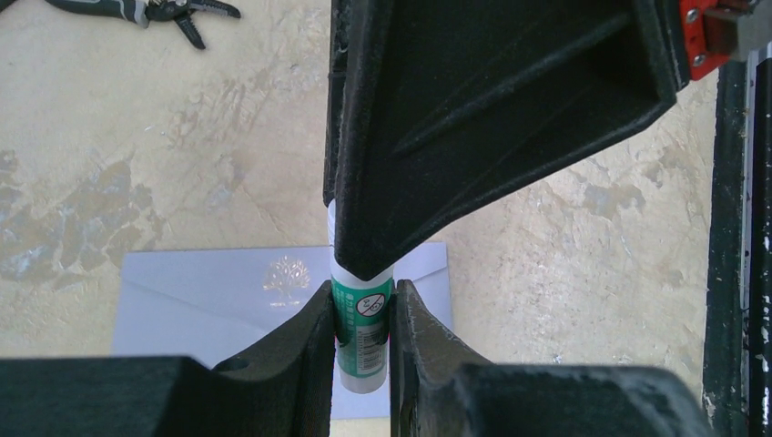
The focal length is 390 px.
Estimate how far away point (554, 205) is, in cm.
29.2
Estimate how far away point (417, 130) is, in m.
0.079
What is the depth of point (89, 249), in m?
0.267
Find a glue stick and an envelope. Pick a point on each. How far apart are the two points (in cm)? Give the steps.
Glue stick: at (360, 296), depth ≈ 12.1 cm
Envelope: at (208, 299), depth ≈ 25.7 cm
Difference in the image plane ≈ 11.6 cm
Depth difference = 25.7 − 12.1 = 13.6 cm
Straight-line distance = √(difference in the image plane² + depth difference²) = √(11.6² + 13.6²) = 17.9 cm
